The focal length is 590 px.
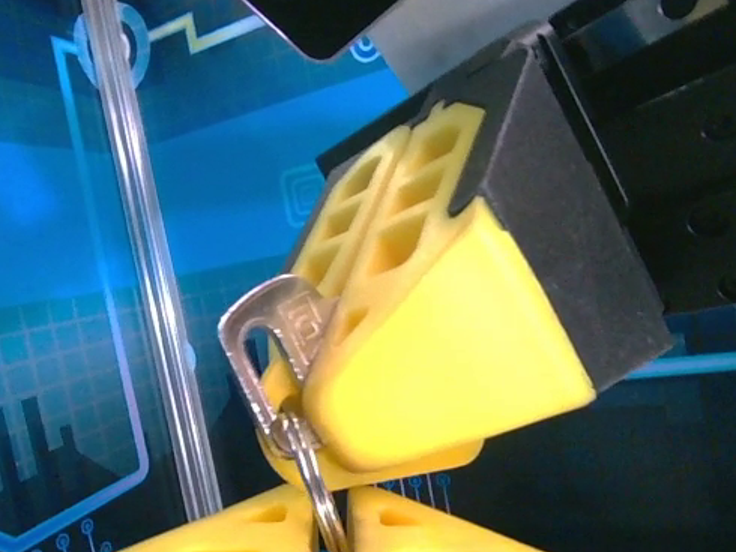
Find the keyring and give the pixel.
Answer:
(322, 497)

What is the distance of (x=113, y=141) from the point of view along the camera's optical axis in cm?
79.7

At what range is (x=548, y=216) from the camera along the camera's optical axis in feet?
0.293

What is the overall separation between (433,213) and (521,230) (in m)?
0.013

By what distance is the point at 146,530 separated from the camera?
0.743 metres

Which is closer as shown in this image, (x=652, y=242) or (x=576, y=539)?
(x=652, y=242)

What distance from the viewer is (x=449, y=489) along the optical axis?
720 mm

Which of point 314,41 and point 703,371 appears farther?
point 703,371

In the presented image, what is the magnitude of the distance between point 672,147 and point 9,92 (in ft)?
2.480

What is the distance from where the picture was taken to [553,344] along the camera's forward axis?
0.269 ft

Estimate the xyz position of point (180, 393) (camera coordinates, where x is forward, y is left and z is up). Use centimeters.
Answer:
(81.5, 26.9, -16.9)

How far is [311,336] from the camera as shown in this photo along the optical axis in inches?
3.39

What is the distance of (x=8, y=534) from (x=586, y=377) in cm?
68.4

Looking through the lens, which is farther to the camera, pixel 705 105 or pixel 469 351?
pixel 705 105

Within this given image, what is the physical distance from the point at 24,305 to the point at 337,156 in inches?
24.34

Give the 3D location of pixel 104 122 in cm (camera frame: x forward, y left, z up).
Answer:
(79.7, 36.8, 21.4)

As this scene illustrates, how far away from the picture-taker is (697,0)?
106 mm

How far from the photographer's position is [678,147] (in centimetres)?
11.2
